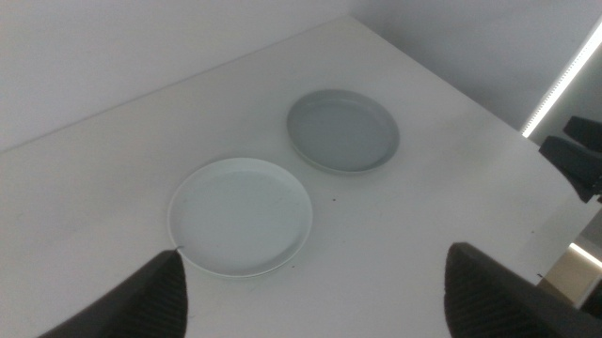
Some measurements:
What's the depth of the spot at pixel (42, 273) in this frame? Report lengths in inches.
20.0 inches

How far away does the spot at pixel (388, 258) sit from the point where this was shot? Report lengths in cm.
57.0 centimeters

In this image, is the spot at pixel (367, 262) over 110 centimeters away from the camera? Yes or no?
no

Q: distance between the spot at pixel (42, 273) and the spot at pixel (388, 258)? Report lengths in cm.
42.7 centimeters

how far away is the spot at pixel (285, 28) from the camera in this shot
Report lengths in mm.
840 millimeters

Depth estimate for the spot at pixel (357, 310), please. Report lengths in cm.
52.1 centimeters

